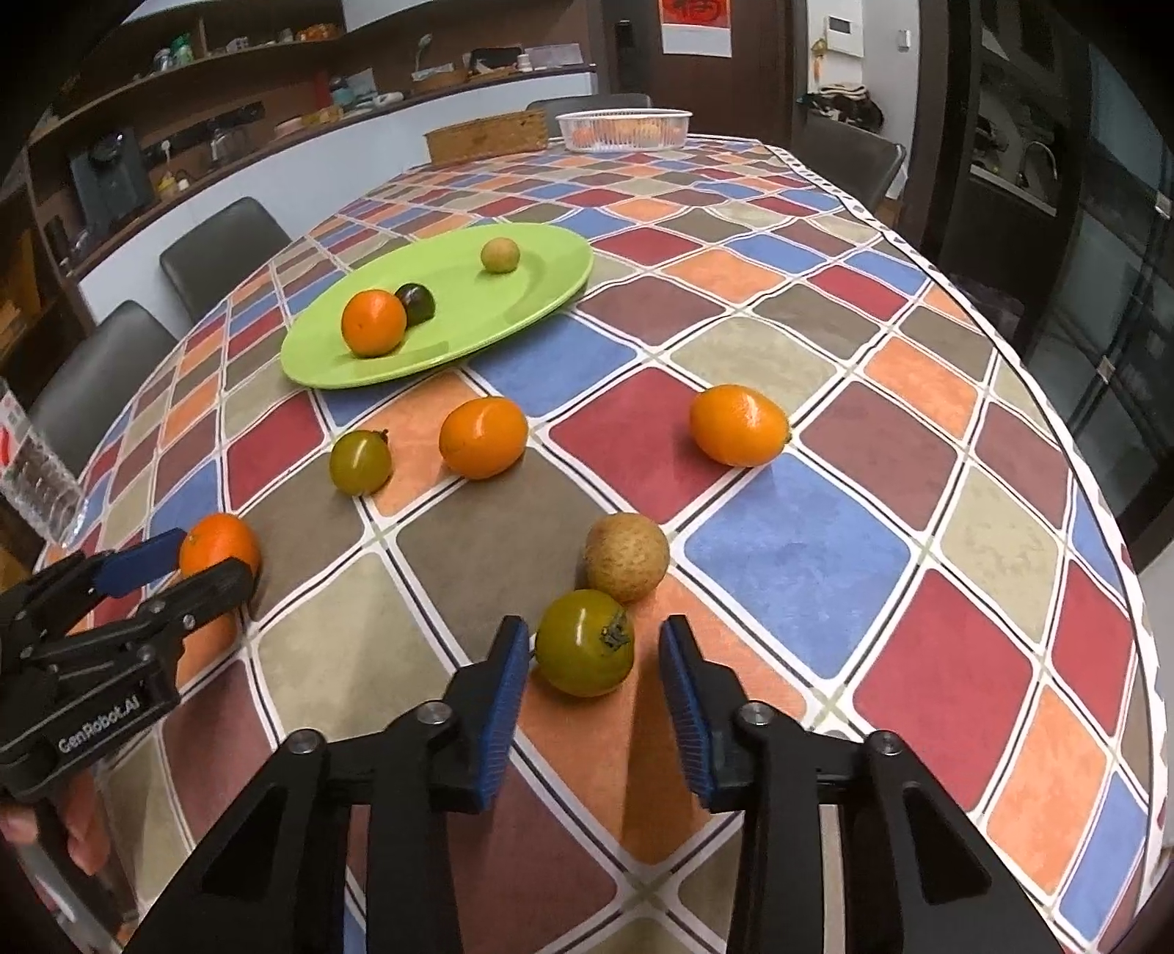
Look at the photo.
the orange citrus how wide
Approximately 0.034 m

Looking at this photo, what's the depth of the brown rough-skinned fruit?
Approximately 0.124 m

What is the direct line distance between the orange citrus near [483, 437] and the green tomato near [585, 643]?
Approximately 0.084 m

